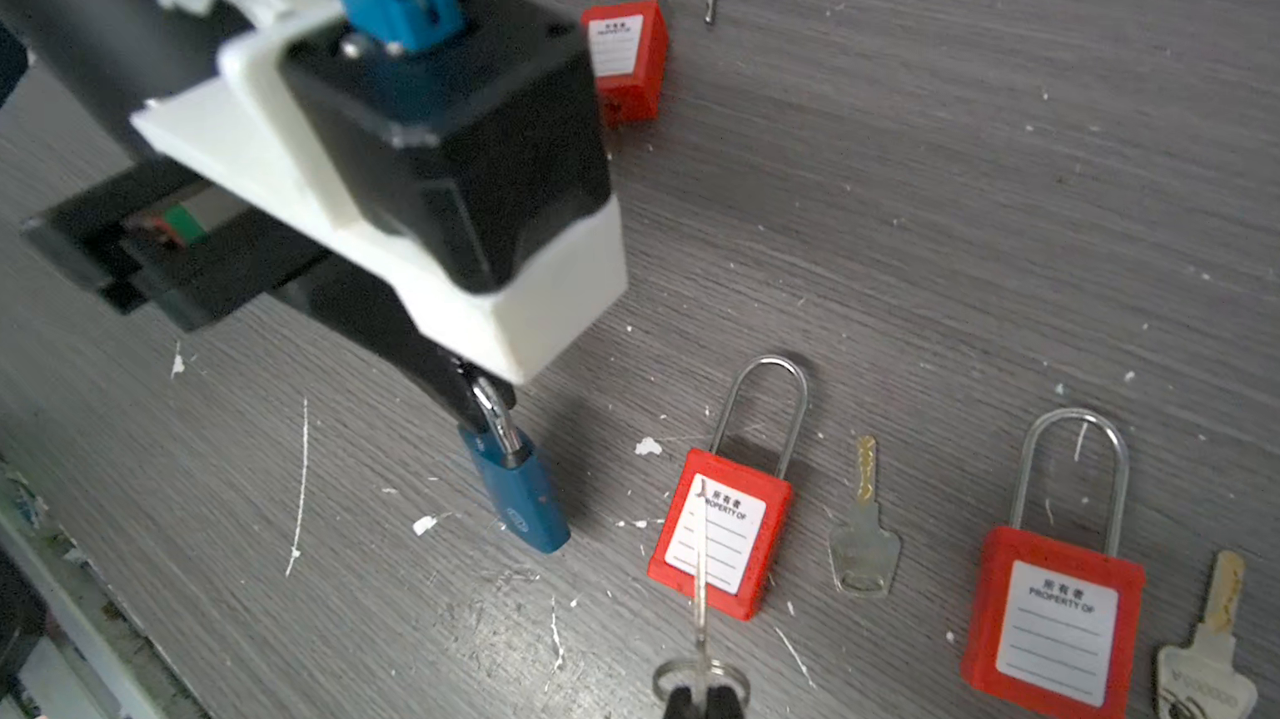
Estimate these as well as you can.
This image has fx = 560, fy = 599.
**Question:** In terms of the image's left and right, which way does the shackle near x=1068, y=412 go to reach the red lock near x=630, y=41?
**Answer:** left

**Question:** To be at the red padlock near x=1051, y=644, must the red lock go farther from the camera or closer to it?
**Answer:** closer

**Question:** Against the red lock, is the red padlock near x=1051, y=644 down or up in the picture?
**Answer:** down

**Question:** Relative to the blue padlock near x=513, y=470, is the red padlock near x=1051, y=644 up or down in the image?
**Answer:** down

